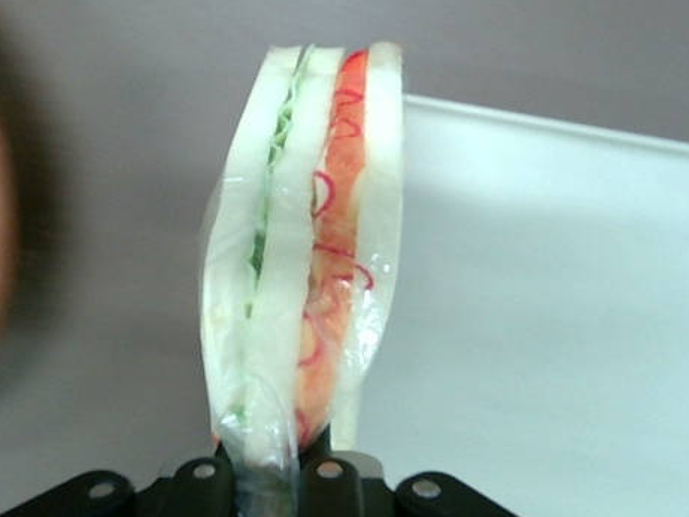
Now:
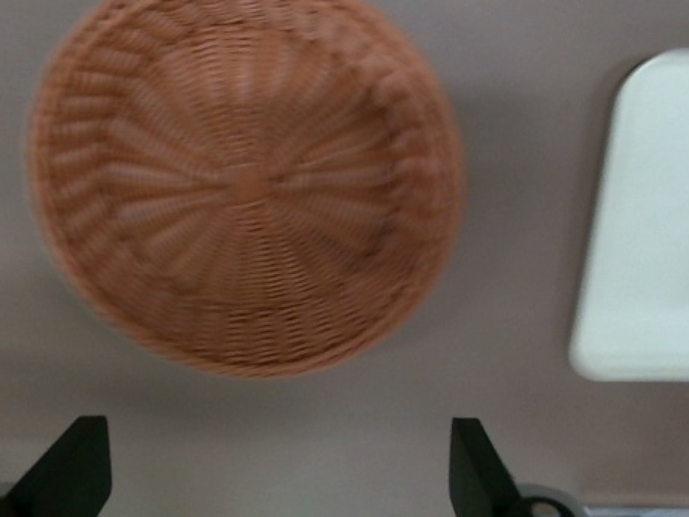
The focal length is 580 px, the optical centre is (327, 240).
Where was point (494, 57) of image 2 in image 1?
[122, 56]
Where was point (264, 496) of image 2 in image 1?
out of view
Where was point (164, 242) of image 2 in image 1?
out of view
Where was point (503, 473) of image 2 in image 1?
on the gripper
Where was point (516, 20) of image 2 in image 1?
[152, 9]
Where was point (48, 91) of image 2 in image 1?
out of view
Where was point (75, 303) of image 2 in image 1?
out of view
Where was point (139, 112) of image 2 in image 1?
out of view
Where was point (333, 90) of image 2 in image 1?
out of view
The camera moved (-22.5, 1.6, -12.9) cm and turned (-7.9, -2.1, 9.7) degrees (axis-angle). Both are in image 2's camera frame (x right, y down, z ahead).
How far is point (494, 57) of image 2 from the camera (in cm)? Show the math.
Match in image 1: (122, 56)
Lens distortion: small
Without the rotation = (122, 56) rotated by (7.9, 2.1, -9.7) degrees = (100, 5)
Shift in x = 100 − 494 = -394 px
Pixels from centre = 100 − 327 = -227 px
Depth = (focal length × move right − pixels from centre × move ahead) / shift = (580 × (-22.5) − (-227) × (-12.9)) / (-394) = (-13050 − 2928.3) / (-394) = -15978.3 / (-394) = 40.6 cm
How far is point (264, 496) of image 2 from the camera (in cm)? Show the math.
Match in image 1: out of view, so can't triangulate
Depth ≈ 56.9 cm
